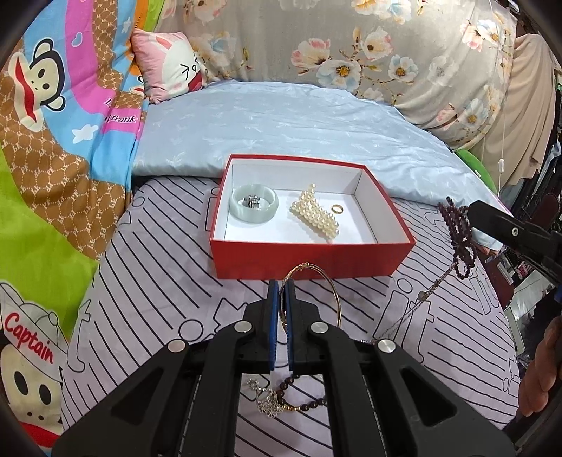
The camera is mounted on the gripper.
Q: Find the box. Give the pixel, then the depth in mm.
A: (x=309, y=257), 214 mm
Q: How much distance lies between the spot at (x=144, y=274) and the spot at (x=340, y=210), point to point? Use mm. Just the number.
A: 304
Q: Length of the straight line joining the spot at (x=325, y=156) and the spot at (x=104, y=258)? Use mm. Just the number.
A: 420
